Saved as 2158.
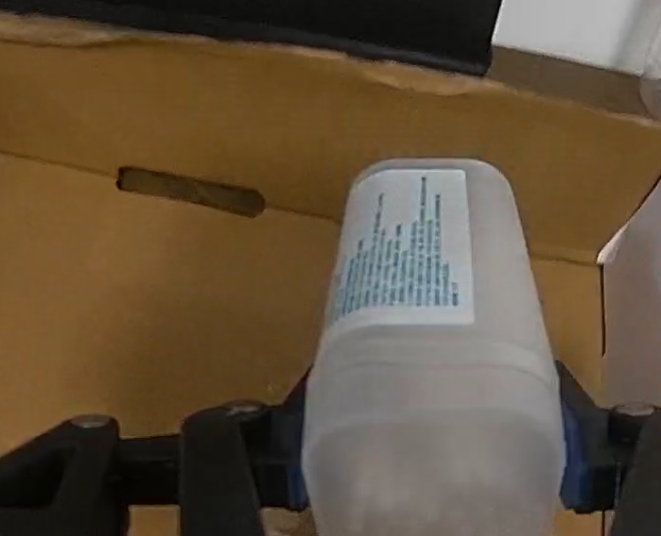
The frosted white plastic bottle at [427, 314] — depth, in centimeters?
Its depth is about 10.7cm.
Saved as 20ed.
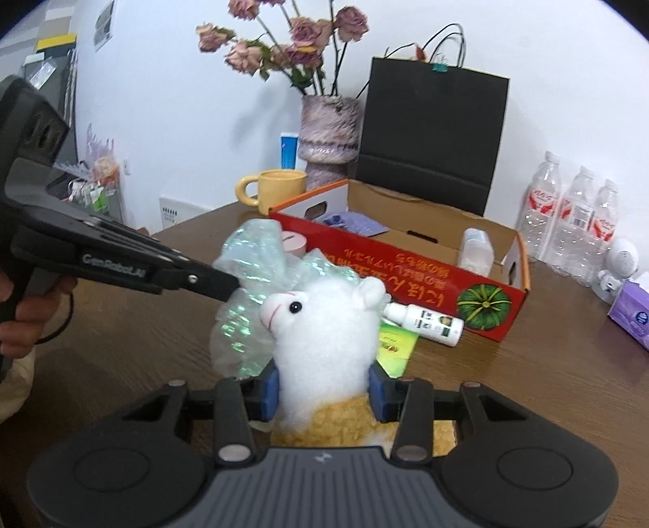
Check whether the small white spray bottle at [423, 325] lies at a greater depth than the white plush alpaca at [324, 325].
yes
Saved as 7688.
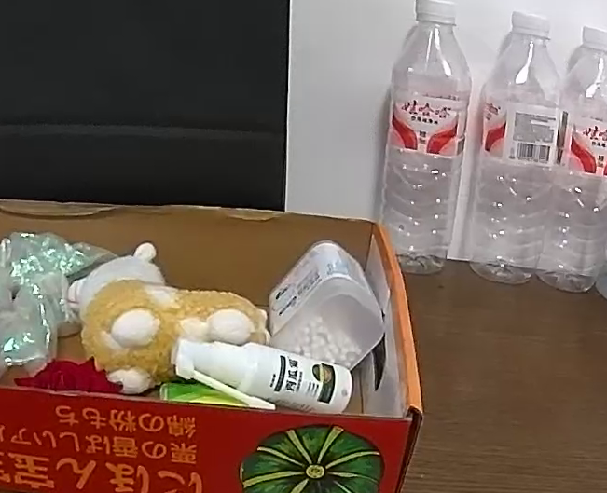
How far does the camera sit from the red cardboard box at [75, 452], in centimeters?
27.3cm.
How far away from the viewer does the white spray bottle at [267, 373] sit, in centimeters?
About 34.5cm from the camera.
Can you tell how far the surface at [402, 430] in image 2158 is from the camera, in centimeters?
Approximately 9.2cm.
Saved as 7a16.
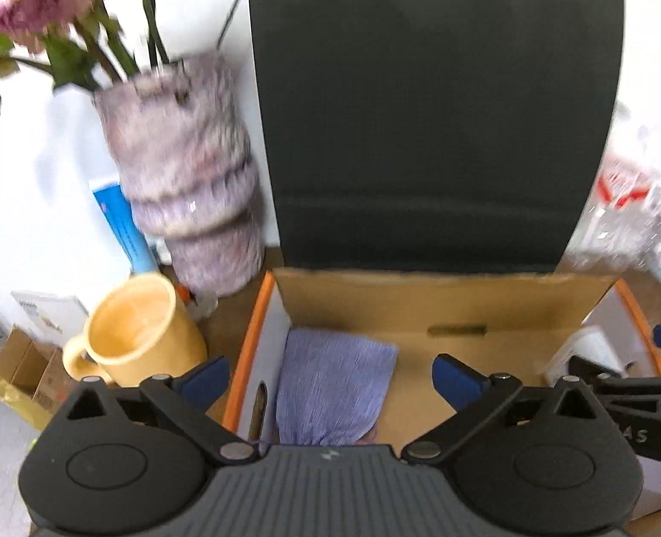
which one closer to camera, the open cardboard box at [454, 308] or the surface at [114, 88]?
That's the surface at [114, 88].
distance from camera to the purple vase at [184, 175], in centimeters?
About 22.3cm.
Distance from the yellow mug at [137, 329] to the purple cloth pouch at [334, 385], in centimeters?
The distance is about 19.1cm.
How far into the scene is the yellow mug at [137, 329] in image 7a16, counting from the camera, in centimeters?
About 26.0cm.
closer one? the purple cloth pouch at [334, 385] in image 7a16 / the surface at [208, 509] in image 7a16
Closer: the surface at [208, 509] in image 7a16
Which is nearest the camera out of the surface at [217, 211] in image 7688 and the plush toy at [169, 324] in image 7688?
Looks like the plush toy at [169, 324] in image 7688.
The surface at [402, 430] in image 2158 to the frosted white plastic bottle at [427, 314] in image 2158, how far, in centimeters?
About 2.1cm.
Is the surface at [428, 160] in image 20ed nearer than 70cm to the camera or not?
yes
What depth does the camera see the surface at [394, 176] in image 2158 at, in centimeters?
Looks like 14.3cm.
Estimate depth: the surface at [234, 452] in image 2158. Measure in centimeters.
Its depth is about 8.8cm.
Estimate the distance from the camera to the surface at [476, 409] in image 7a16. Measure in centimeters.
Somewhere near 7.3cm.
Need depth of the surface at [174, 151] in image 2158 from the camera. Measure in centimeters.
The depth is 24.1cm.
